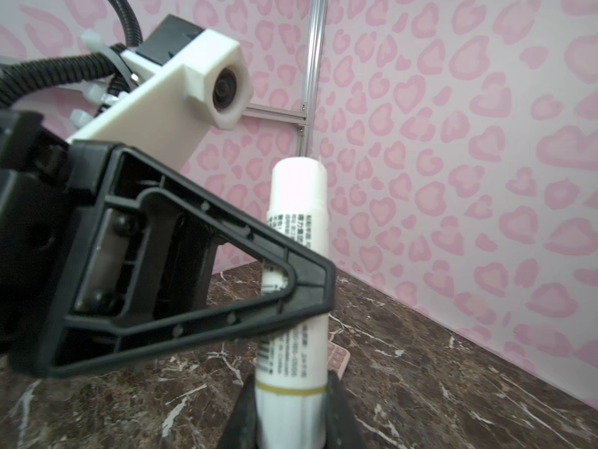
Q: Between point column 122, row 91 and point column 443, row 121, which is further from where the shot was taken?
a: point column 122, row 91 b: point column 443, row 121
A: b
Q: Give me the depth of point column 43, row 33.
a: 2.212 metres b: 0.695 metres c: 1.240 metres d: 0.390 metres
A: d
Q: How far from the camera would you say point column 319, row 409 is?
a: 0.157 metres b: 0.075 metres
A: b
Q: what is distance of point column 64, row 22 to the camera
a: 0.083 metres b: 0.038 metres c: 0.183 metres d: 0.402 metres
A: d
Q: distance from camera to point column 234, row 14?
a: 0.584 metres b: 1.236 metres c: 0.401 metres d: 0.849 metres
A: a
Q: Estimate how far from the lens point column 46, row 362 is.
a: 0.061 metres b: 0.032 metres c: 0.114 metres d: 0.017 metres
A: a
